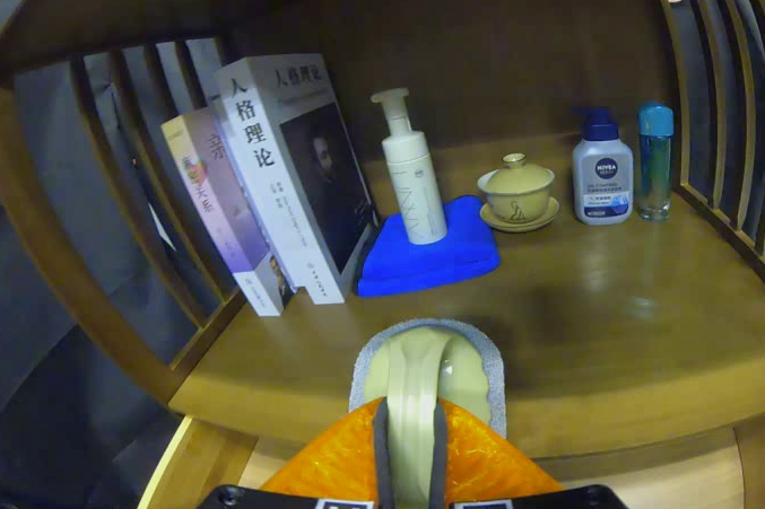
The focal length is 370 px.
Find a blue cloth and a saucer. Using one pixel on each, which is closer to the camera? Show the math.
Blue cloth: pixel (406, 268), depth ~ 34.0 cm
Saucer: pixel (496, 222), depth ~ 38.2 cm
Compare the depths: 34.0 < 38.2
Closer: blue cloth
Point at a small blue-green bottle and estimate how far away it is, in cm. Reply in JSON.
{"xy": [658, 119], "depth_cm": 27.0}
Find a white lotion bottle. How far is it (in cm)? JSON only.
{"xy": [406, 149], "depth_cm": 33.2}
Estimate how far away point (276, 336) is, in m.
0.319
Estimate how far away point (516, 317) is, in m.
0.274
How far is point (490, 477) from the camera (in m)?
0.080
